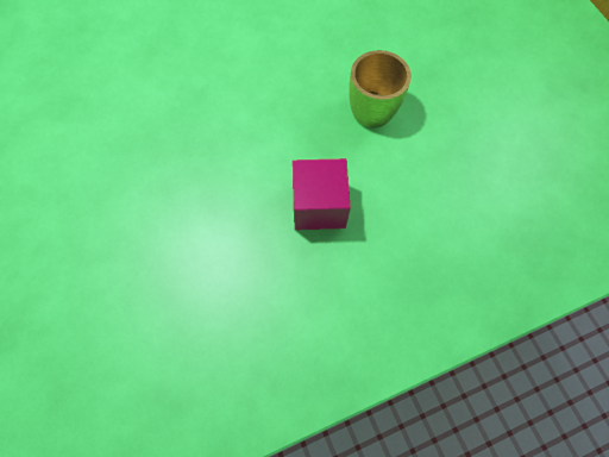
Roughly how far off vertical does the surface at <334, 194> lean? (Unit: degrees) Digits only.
90

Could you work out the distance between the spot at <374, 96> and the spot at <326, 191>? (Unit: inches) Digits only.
3.9

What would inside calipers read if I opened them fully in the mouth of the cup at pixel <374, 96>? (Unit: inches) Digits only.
1.9

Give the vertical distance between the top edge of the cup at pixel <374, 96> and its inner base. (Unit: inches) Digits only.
1.9

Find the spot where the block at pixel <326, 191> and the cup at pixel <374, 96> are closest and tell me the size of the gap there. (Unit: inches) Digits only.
2.4

